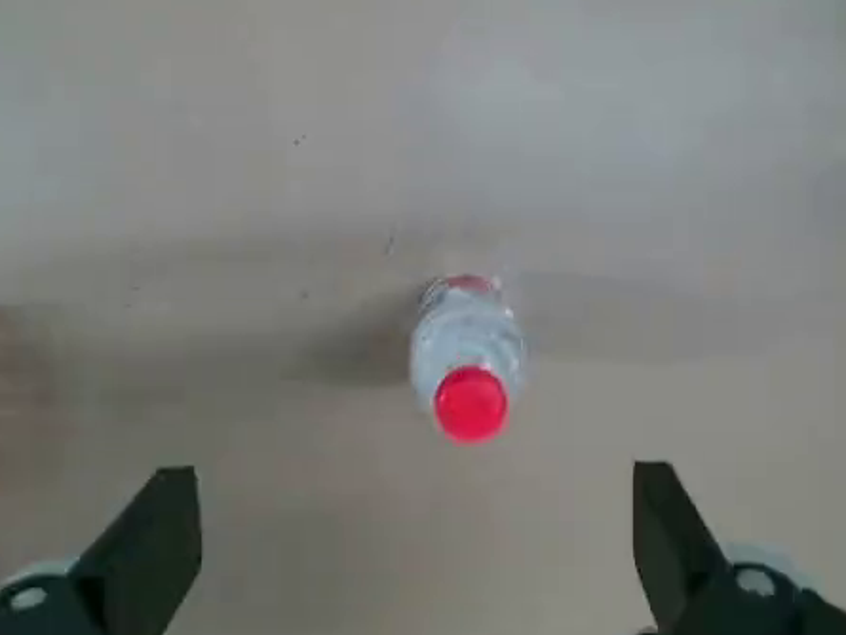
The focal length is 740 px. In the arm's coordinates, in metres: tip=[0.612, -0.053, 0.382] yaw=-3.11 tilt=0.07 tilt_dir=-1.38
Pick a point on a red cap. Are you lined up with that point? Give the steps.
Red cap: pixel (470, 398)
Where the gripper would land: (458, 263)
Gap right in the picture ≈ 0.009 m
Gap up in the picture ≈ -0.033 m
Picture right, in the arm's axes = (cos(yaw), sin(yaw)) = (cos(-3.11), sin(-3.11)) = (-1.000, -0.032)
Picture up, in the arm's axes = (-sin(yaw), cos(yaw)) = (0.032, -1.000)
Move = gap right × picture right + gap up × picture up = 0.009 × (-1.000, -0.032) + (-0.033) × (0.032, -1.000) = (-0.010, 0.033) m
Goal = tip + move = (0.612, -0.053) + (-0.010, 0.033) = (0.602, -0.020) m
Length of the move = √((-0.010)² + 0.033²) = 0.034 m
Lined up (within 0.02 m)? 0.034 ≥ 0.02, so no
